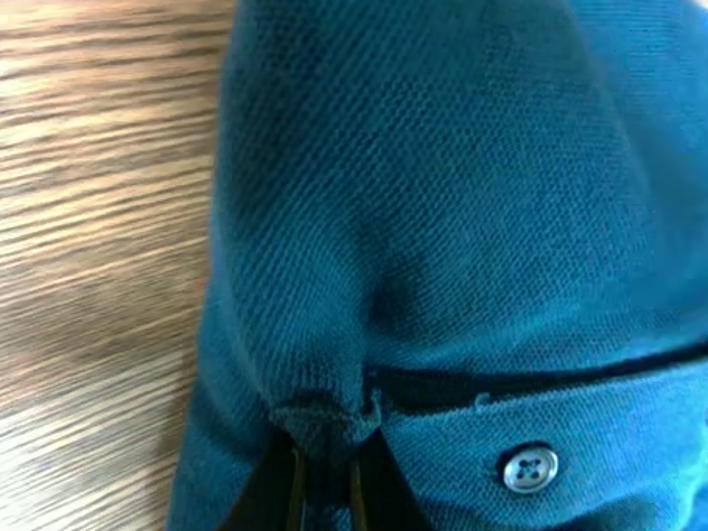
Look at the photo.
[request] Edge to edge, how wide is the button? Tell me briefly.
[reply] 12 mm, roughly.
